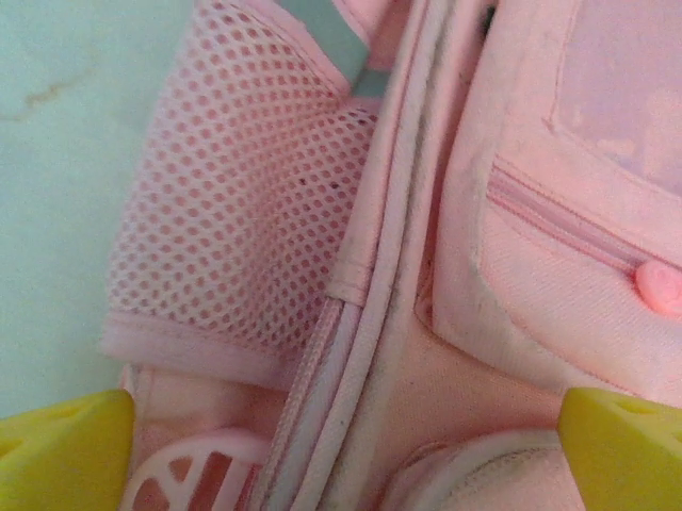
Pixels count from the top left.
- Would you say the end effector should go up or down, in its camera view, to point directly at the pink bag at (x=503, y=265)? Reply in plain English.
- Nudge it up.
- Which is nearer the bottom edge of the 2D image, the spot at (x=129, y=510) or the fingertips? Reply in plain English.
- The spot at (x=129, y=510) is closer to the bottom edge than the fingertips.
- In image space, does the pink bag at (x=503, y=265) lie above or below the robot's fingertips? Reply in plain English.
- In the picture, the pink bag at (x=503, y=265) is above the robot's fingertips.
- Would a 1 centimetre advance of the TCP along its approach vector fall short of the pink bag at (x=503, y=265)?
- yep
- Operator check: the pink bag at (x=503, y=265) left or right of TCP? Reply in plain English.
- right
